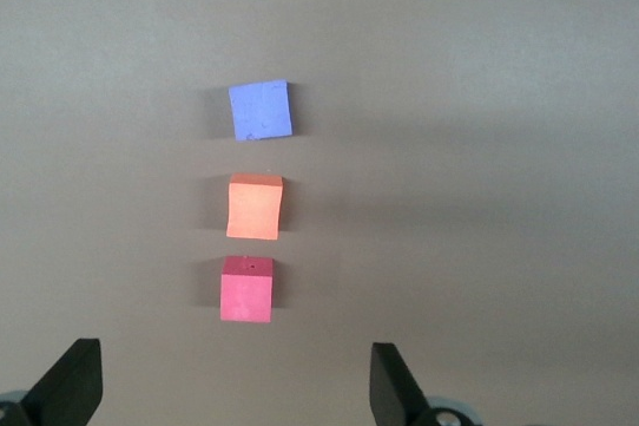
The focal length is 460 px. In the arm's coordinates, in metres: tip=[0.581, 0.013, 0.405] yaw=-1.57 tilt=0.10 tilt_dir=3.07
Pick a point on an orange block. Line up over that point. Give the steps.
Orange block: pixel (255, 196)
Where the gripper would land: (258, 193)
Gap right in the picture ≈ -0.004 m
Gap up in the picture ≈ -0.003 m
Picture right, in the arm's axes = (cos(yaw), sin(yaw)) = (cos(-1.57), sin(-1.57)) = (0.001, -1.000)
Picture up, in the arm's axes = (-sin(yaw), cos(yaw)) = (1.000, 0.001)
Move = gap right · picture right + gap up · picture up = -0.004 · (0.001, -1.000) + (-0.003) · (1.000, 0.001) = (-0.003, 0.004) m
Goal = tip + move = (0.581, 0.013) + (-0.003, 0.004) = (0.578, 0.017) m
Distance to move = √((-0.003)² + 0.004²) = 0.005 m
Lined up before moving (within 0.02 m)? 0.005 < 0.02, so yes
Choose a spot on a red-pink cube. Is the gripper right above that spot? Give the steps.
Red-pink cube: pixel (246, 274)
Where the gripper would land: (258, 193)
Gap right in the picture ≈ -0.016 m
Gap up in the picture ≈ -0.098 m
Picture right, in the arm's axes = (cos(yaw), sin(yaw)) = (cos(-1.57), sin(-1.57)) = (0.001, -1.000)
Picture up, in the arm's axes = (-sin(yaw), cos(yaw)) = (1.000, 0.001)
Move = gap right · picture right + gap up · picture up = -0.016 · (0.001, -1.000) + (-0.098) · (1.000, 0.001) = (-0.098, 0.016) m
Goal = tip + move = (0.581, 0.013) + (-0.098, 0.016) = (0.483, 0.029) m
Distance to move = √((-0.098)² + 0.016²) = 0.099 m
Lined up (within 0.02 m)? 0.099 ≥ 0.02, so no
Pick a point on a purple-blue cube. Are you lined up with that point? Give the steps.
Purple-blue cube: pixel (257, 103)
Where the gripper would land: (258, 193)
Gap right in the picture ≈ 0.001 m
Gap up in the picture ≈ 0.099 m
Picture right, in the arm's axes = (cos(yaw), sin(yaw)) = (cos(-1.57), sin(-1.57)) = (0.001, -1.000)
Picture up, in the arm's axes = (-sin(yaw), cos(yaw)) = (1.000, 0.001)
Move = gap right · picture right + gap up · picture up = 0.001 · (0.001, -1.000) + 0.099 · (1.000, 0.001) = (0.099, -0.001) m
Goal = tip + move = (0.581, 0.013) + (0.099, -0.001) = (0.680, 0.012) m
Distance to move = √(0.099² + (-0.001)²) = 0.099 m
Lined up (within 0.02 m)? 0.099 ≥ 0.02, so no
